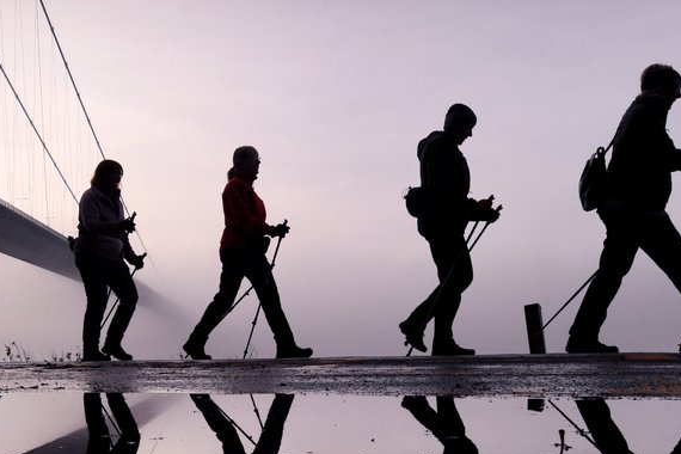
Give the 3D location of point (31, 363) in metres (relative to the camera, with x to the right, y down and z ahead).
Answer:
(-3.34, 1.48, 9.64)

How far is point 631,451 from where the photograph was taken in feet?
9.29

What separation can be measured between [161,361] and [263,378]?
248 centimetres

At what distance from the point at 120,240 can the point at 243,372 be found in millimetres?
2597

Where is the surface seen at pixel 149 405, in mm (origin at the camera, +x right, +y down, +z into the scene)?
(-991, 933, 4720)

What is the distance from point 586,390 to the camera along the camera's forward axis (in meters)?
5.18

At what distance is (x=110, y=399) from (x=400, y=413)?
1857 millimetres

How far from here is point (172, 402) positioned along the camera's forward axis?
193 inches

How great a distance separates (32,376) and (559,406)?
4.71 metres

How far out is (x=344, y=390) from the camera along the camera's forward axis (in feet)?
18.2

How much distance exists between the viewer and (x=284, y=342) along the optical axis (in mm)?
9291

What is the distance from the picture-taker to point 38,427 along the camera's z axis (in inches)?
149

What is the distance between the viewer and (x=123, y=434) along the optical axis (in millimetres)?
3410

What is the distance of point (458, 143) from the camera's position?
832cm

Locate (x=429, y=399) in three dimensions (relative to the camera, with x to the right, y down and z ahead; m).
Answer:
(0.44, 0.88, 4.80)

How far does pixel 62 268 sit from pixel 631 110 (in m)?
42.4

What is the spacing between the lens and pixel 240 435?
3360mm
